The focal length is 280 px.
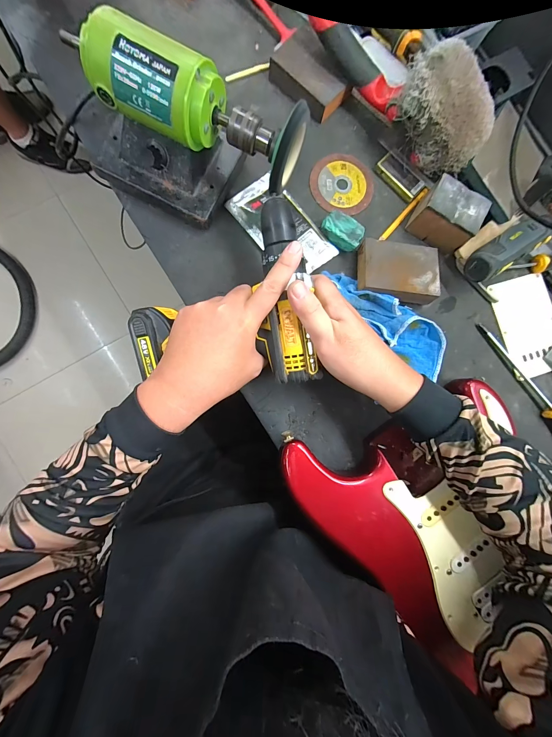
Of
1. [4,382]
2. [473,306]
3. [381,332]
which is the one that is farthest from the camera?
[4,382]

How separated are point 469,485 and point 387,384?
5.04 inches

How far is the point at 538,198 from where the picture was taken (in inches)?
16.53

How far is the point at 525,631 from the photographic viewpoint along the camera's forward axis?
0.748 ft

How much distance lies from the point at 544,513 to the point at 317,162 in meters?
0.473

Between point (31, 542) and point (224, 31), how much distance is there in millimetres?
681

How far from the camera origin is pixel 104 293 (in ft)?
3.583

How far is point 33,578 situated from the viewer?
0.248m

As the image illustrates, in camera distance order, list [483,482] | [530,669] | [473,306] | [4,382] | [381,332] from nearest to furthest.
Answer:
1. [530,669]
2. [483,482]
3. [381,332]
4. [473,306]
5. [4,382]

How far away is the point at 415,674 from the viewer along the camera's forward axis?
0.689ft

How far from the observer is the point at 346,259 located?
15.26 inches

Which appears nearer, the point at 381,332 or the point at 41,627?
the point at 41,627

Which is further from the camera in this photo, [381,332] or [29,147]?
[29,147]

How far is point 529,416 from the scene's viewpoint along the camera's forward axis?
0.394 meters

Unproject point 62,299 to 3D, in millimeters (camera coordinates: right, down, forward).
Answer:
(-809, -260, 1068)

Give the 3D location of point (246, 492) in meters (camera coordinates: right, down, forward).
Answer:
(-0.043, 0.181, 0.412)

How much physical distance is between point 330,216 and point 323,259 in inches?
2.02

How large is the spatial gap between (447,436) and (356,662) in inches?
7.63

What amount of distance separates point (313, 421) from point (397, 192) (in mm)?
345

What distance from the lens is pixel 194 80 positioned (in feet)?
0.829

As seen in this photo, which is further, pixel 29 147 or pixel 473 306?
pixel 29 147

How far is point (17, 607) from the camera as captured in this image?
223mm

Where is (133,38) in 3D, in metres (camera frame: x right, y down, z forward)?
(-0.124, -0.287, 0.246)
